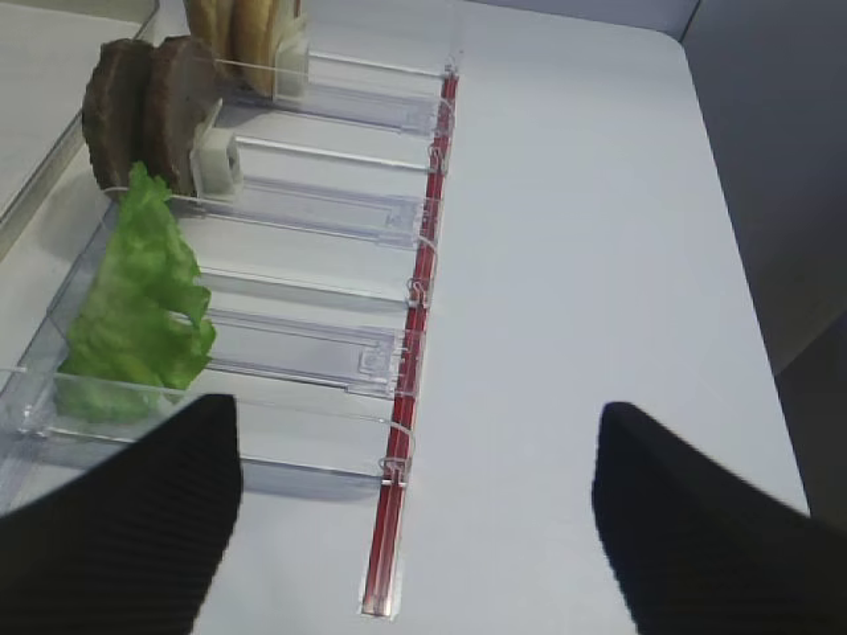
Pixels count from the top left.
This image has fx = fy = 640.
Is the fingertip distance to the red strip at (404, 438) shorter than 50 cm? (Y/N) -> Y
